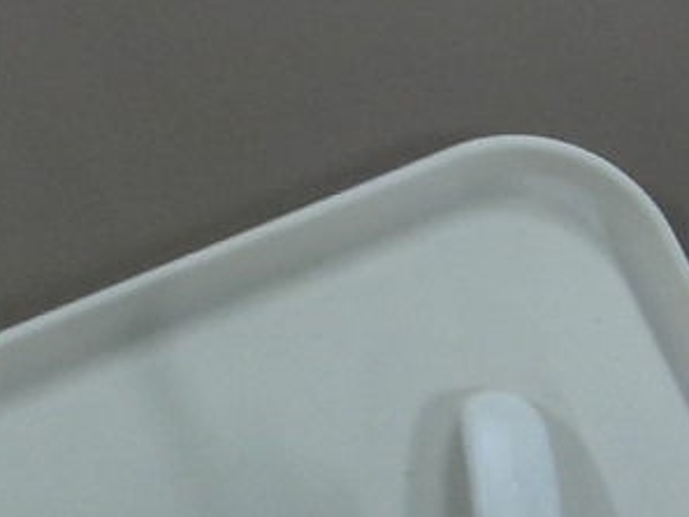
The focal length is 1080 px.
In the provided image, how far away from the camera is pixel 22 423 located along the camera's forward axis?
221mm

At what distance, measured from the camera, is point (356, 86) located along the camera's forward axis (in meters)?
0.236

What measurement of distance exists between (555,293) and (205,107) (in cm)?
8.5

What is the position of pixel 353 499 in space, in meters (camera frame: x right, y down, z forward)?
(0.002, 0.047, 0.219)

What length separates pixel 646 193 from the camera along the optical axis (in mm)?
232

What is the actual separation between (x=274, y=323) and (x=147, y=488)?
0.133 ft

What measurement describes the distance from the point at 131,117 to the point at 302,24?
4.3cm

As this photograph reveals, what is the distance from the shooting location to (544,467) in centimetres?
22.0

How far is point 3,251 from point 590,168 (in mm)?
124

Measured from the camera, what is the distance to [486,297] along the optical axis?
22.6 centimetres

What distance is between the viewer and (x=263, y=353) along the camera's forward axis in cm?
22.4

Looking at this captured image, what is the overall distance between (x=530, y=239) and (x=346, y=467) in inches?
2.37

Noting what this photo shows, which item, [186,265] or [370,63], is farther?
[370,63]

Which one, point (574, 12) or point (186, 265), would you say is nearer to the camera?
point (186, 265)

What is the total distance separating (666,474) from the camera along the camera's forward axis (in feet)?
0.724

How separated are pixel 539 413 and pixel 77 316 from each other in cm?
9.4

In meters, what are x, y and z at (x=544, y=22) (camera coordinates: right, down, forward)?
(0.045, -0.053, 0.239)

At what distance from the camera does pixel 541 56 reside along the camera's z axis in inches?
9.35

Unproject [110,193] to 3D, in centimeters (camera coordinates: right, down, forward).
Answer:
(-5.0, -1.4, 23.1)

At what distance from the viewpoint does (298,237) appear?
0.221 meters

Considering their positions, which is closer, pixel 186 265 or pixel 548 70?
pixel 186 265
